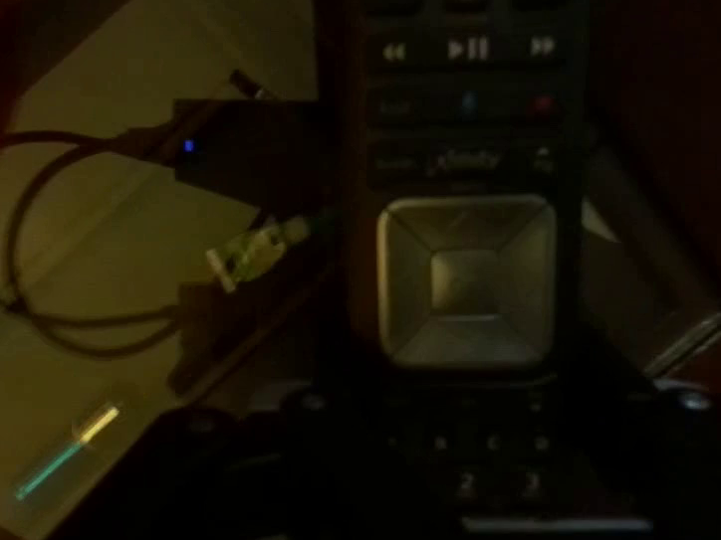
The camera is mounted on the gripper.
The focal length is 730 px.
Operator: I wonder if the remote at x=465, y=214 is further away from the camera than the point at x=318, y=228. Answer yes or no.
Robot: No.
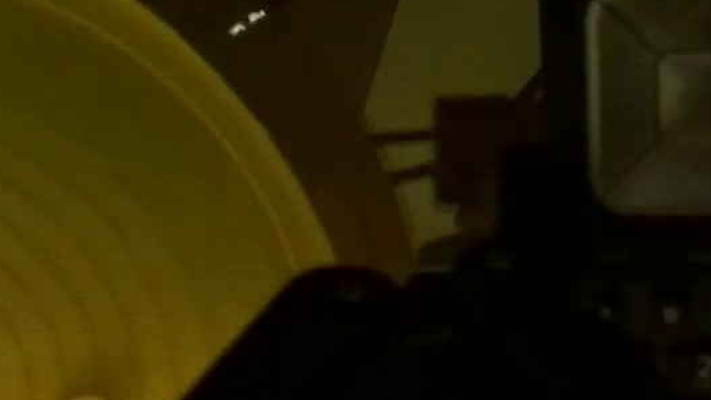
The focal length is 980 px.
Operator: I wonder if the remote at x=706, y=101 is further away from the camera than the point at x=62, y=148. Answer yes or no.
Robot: No.
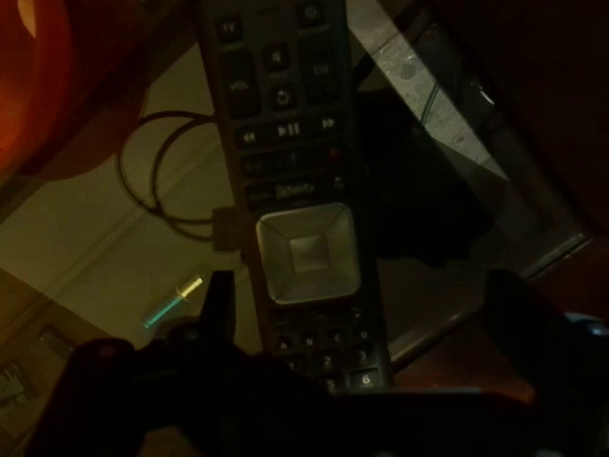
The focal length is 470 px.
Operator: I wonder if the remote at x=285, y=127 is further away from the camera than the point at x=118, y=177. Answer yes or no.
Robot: No.
